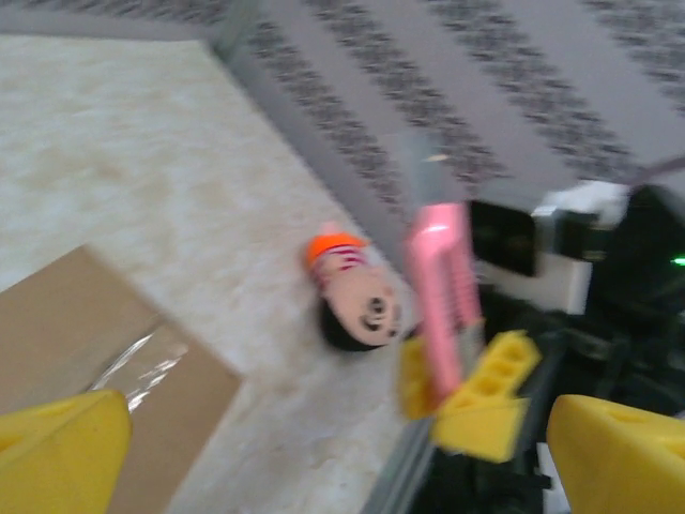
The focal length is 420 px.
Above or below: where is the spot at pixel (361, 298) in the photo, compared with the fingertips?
Above.
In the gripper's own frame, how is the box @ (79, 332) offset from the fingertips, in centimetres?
14.1 cm to the left, 6.3 cm down, 11.7 cm forward.
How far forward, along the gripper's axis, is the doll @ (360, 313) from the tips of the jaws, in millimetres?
362 mm.
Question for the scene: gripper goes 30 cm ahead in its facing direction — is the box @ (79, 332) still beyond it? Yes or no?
No.
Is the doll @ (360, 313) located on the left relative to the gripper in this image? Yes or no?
No.
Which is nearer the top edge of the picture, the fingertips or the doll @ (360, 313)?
The doll @ (360, 313).
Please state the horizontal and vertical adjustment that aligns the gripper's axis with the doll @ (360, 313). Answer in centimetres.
2.6 cm to the right, 21.0 cm down.
